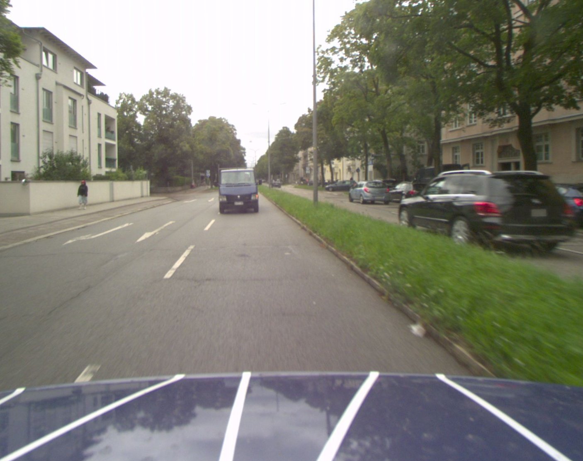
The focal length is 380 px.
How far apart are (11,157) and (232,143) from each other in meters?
53.9

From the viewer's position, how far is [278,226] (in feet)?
42.6

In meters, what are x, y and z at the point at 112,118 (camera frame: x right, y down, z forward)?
(-18.84, -11.56, 36.35)

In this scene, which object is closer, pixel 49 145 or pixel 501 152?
pixel 49 145

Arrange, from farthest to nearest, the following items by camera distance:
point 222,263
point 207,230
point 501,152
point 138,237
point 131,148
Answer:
point 131,148
point 501,152
point 207,230
point 138,237
point 222,263

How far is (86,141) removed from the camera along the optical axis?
29673 mm

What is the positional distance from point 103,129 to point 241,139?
116ft

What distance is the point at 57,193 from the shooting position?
61.7ft

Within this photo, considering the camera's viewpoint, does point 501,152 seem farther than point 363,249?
Yes

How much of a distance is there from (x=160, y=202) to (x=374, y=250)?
26.1 m

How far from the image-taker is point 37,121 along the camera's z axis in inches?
871

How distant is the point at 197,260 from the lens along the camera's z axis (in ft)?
26.1

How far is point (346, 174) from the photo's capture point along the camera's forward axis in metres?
76.2

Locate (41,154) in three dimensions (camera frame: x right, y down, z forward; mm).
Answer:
(-16761, -4963, 22858)

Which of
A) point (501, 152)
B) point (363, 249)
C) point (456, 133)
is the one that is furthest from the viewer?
point (456, 133)

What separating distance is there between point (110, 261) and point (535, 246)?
25.7 feet

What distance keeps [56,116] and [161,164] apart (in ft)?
73.6

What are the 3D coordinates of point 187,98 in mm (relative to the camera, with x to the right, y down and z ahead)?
(-14656, -18088, 48995)

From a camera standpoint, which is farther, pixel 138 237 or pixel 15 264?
pixel 138 237

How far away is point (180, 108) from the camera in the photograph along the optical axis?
47.3 metres

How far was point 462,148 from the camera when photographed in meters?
35.9

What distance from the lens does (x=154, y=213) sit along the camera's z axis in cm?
1965

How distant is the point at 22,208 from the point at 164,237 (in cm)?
1018
